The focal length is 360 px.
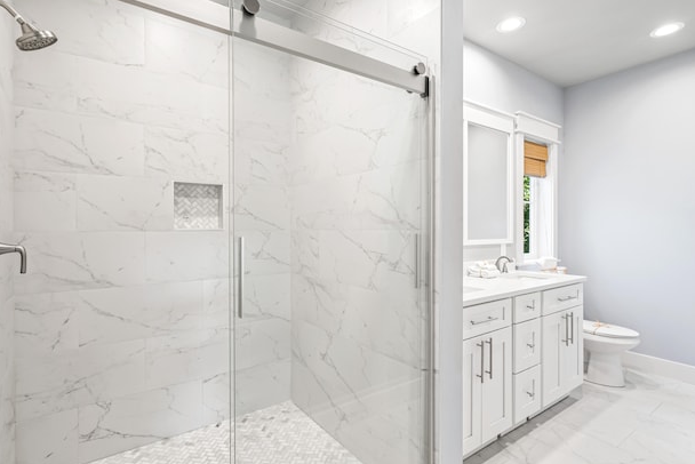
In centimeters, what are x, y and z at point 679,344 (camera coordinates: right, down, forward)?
(272, 92, 294)

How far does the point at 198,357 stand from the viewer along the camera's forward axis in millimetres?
2079

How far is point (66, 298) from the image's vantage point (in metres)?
1.74

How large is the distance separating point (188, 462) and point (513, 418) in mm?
1766

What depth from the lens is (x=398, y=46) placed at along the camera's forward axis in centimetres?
149

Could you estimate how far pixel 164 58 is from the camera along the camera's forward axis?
1.97m

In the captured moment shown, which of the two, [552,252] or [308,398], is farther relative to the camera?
[552,252]

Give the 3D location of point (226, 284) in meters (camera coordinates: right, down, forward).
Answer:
(-0.74, 0.32, 2.17)

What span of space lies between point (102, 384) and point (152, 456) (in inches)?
18.1

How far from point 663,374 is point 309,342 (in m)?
3.34

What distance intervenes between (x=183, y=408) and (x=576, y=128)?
4062 millimetres

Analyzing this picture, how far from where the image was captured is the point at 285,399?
1.27 m

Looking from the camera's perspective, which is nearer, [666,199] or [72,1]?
[72,1]

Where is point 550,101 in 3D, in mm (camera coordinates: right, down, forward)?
(1941, -1252, 3447)

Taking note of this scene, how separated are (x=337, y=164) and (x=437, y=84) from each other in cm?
56

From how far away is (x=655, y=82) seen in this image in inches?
121

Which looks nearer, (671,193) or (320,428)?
(320,428)

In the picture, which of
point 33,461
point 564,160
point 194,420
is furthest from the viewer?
point 564,160

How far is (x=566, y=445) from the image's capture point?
204 centimetres

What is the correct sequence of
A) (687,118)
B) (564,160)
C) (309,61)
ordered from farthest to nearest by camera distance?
1. (564,160)
2. (687,118)
3. (309,61)

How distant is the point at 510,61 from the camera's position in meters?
3.02

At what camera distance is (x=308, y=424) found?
4.48ft

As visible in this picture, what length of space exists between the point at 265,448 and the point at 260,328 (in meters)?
0.44
